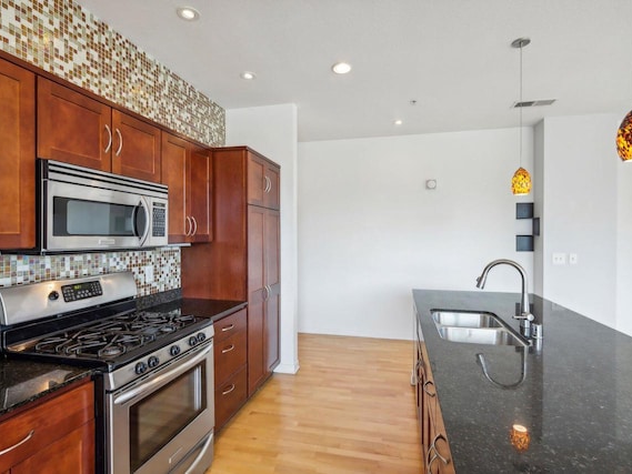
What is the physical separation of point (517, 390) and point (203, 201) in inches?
93.1

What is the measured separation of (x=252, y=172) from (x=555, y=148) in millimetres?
3418

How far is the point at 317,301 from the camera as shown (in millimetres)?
4735

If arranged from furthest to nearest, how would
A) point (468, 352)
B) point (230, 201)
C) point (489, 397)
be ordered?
point (230, 201) > point (468, 352) > point (489, 397)

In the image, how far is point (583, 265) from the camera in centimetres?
370

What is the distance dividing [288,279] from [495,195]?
280 cm

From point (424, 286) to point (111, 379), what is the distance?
3.77m

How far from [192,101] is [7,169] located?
197cm

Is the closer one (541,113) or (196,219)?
(196,219)

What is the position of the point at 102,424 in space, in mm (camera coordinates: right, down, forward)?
(-868, 764, 1361)

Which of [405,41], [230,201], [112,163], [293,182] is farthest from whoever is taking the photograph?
[293,182]

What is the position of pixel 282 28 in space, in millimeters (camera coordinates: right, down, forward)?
(-216, -1355, 2156)

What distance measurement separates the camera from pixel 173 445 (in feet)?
5.64

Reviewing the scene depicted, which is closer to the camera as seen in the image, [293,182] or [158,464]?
[158,464]

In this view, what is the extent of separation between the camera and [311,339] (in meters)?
4.51

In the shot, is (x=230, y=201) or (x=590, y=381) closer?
(x=590, y=381)

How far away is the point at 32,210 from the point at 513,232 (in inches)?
179

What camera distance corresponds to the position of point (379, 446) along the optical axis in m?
2.22

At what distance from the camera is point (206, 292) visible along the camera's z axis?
2.79 m

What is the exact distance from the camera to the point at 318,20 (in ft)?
6.78

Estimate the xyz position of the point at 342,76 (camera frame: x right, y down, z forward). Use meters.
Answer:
(0.22, -1.35, 2.78)

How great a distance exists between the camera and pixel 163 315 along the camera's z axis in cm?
214

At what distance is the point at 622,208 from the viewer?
3792 mm
